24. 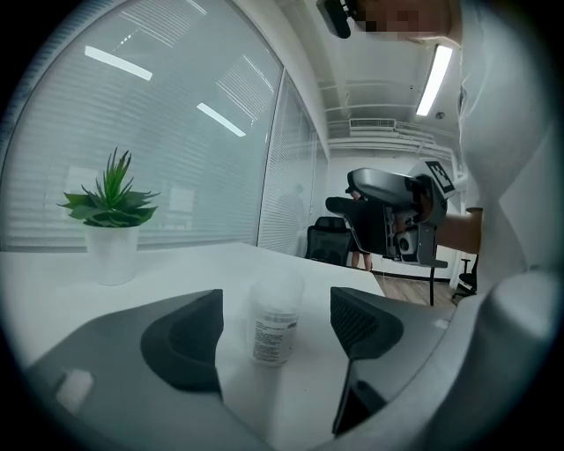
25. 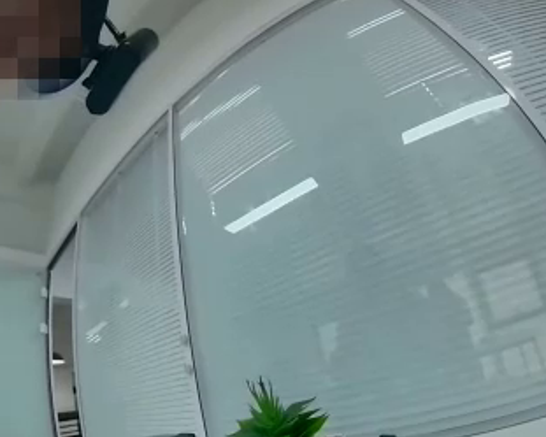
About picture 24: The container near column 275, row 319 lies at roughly 0.09m from the camera.
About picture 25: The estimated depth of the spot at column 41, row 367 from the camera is 1.48m.
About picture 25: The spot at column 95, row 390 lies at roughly 0.99m from the camera.
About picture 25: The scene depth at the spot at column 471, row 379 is 0.35m.
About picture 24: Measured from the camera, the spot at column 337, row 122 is 2.23m away.
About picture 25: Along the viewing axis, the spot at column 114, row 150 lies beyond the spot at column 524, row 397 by 1.31m.
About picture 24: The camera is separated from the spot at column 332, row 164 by 2.70m.
